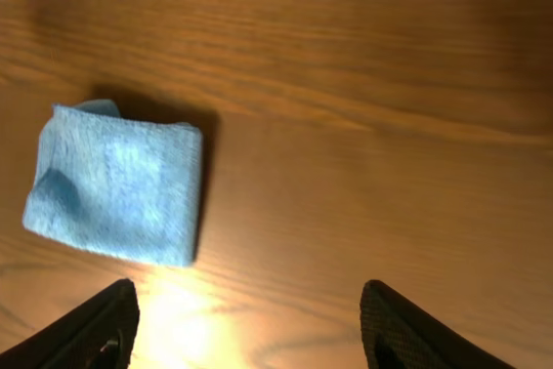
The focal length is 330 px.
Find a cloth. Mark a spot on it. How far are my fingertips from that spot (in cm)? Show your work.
Where the fingertips would meet: at (244, 305), depth ≈ 9.5 cm
Cloth: at (112, 204), depth ≈ 30.8 cm
Ahead = object depth - fingertip depth = 30.8 - 9.5 = 21.3 cm
Right of the fingertips ≈ -12.3 cm
Down from the fingertips ≈ -1.5 cm
Straight-line distance = sqrt(ahead^2 + right^2 + down^2) = sqrt(21.3^2 + (-12.3)^2 + (-1.5)^2) = 24.6 cm
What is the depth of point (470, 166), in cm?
28.7
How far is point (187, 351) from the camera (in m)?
0.321
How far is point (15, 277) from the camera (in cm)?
35.1
